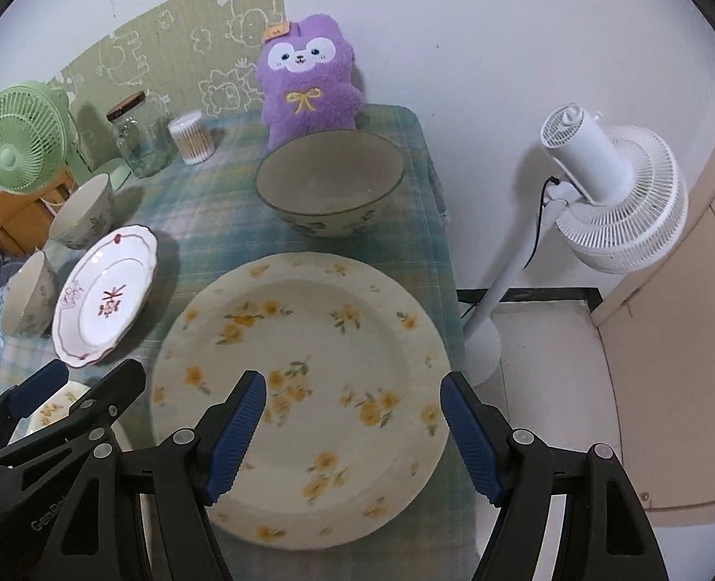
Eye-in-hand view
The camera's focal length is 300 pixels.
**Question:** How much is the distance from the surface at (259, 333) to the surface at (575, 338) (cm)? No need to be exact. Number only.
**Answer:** 116

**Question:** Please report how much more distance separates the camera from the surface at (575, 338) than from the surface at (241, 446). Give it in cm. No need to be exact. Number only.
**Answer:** 84

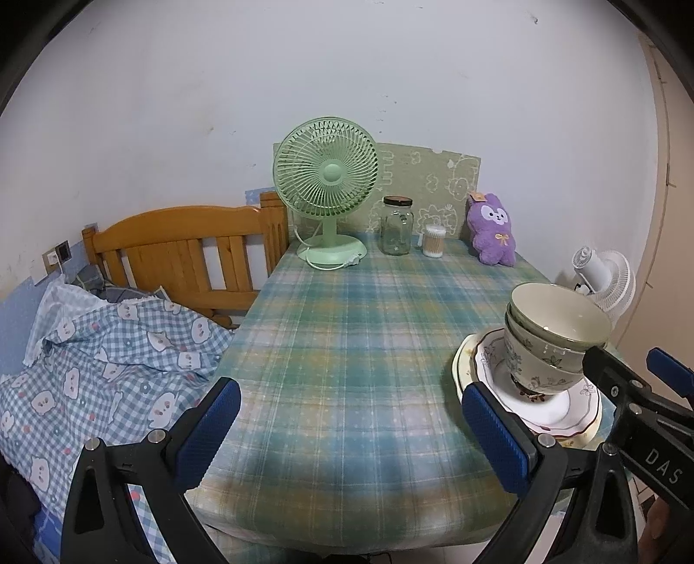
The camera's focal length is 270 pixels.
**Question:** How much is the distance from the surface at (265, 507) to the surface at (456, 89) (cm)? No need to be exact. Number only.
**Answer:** 92

